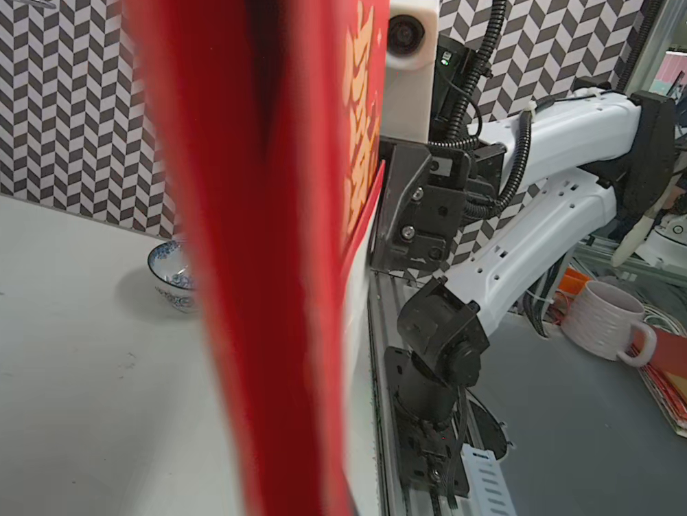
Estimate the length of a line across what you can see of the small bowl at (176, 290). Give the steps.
Physical span: about 9.7 cm
Opposite edges: (161, 244), (184, 312)
Span in the image = sqrt((184 - 161)^2 + (312 - 244)^2) = 72 px
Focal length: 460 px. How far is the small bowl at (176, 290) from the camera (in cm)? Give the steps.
Distance from the camera = focal length * physical span / span in the image = 460 * 9.7 / 72 = 62.0 cm
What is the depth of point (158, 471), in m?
0.405
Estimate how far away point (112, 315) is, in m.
0.565
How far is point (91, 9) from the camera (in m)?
0.727
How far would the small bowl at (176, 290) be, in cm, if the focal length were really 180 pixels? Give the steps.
Distance from the camera = focal length * physical span / span in the image = 180 * 9.7 / 72 = 24.2 cm
